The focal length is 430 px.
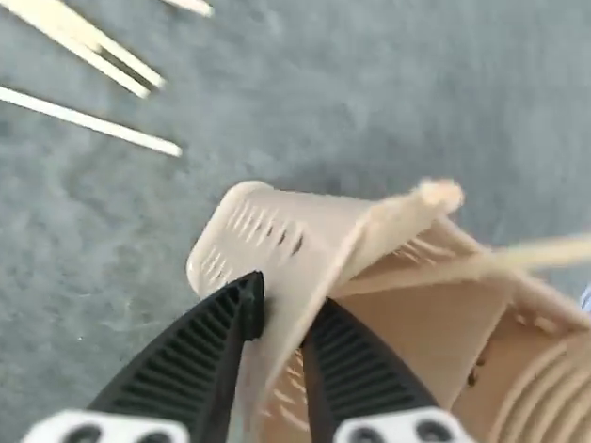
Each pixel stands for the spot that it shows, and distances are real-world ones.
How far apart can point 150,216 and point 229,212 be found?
0.147 ft

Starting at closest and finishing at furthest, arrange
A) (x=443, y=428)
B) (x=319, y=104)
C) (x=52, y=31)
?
(x=443, y=428) < (x=52, y=31) < (x=319, y=104)

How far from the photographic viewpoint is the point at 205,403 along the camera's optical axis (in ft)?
0.273

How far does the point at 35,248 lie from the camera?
0.230 m

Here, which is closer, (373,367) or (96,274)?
(373,367)

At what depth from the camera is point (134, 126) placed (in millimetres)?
231

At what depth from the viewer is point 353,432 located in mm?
75

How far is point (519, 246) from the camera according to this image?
1.111ft

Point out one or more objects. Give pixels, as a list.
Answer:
- slotted beige plastic basket (278,231)

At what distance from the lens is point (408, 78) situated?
27.6 centimetres

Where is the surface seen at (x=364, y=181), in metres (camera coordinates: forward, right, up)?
(0.283, 0.046, 0.027)

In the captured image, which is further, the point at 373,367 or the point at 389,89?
the point at 389,89

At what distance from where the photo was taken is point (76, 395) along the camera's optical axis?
25.5 centimetres

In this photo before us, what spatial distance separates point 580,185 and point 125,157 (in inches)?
13.38

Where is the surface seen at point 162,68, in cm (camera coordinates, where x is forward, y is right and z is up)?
(22.9, -7.2, 8.2)

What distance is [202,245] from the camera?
0.252 metres

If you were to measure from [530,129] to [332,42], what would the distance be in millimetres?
167

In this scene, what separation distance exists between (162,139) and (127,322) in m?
0.110
